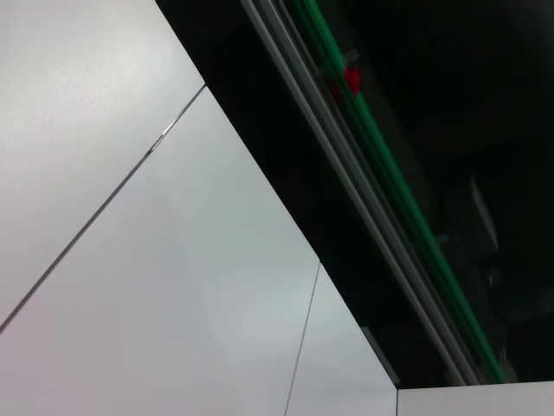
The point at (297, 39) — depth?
2.12 m
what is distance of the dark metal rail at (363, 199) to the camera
2.41 m
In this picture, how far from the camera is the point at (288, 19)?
2.10 m
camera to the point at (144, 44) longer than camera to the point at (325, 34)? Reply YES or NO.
NO
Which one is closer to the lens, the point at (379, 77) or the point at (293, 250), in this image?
the point at (293, 250)
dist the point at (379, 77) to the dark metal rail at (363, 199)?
0.63 m
